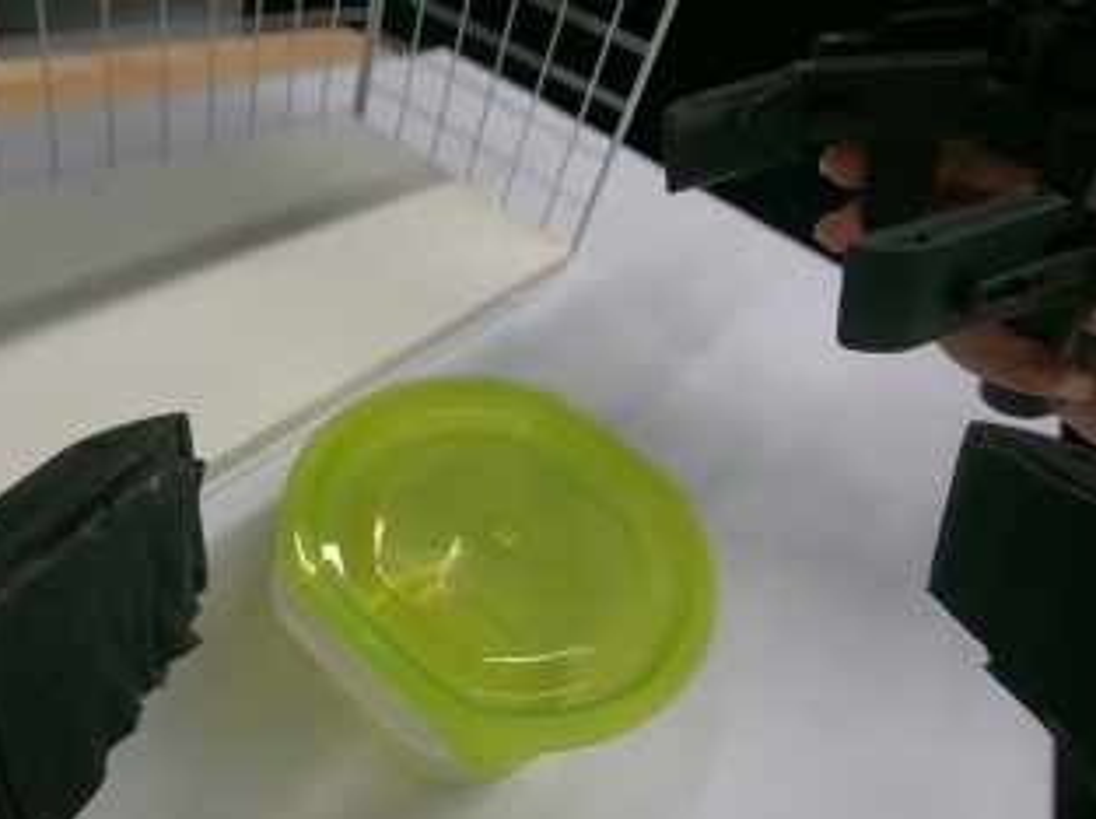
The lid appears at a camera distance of 18.3 cm.
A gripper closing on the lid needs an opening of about 10.0 cm.
